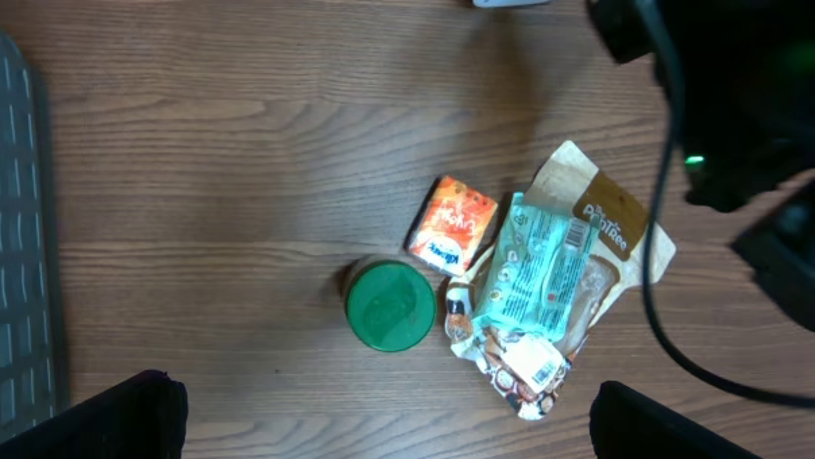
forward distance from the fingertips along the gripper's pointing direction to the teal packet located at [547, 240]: 10.5 inches
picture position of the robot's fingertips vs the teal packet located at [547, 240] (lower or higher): lower
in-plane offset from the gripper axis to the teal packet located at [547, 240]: 5.4 inches to the right; 3.5 inches down
